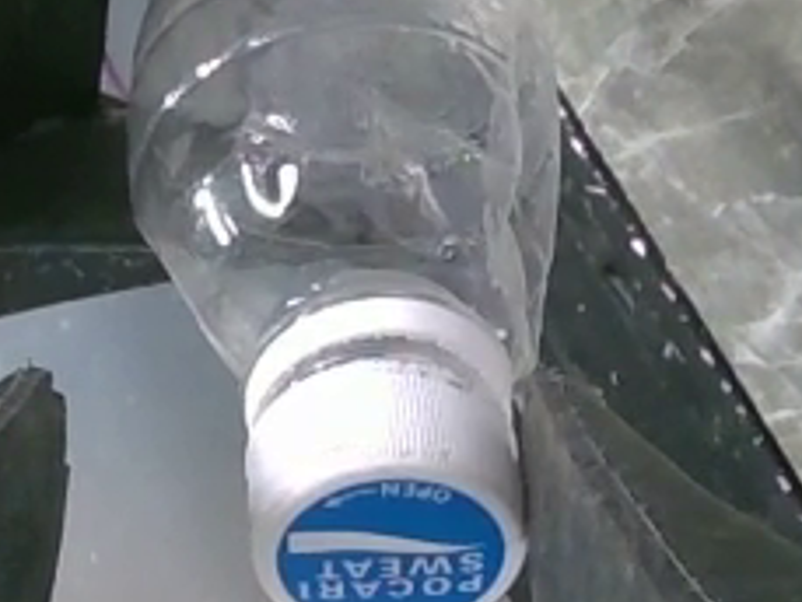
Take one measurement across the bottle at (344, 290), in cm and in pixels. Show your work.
Actual size ≈ 5.1 cm
Edges: (177, 285), (541, 297)
Size in the image = sqrt((541 - 177)^2 + (297 - 285)^2) = 364 px
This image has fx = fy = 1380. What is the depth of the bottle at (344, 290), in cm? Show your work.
Depth = focal length * actual size / size in the image = 1380 * 5.1 / 364 = 19.3 cm
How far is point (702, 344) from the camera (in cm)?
40.2
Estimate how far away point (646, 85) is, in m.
0.410
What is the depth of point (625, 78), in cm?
41.5
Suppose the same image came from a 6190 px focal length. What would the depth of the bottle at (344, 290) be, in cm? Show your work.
Depth = focal length * actual size / size in the image = 6190 * 5.1 / 364 = 86.7 cm
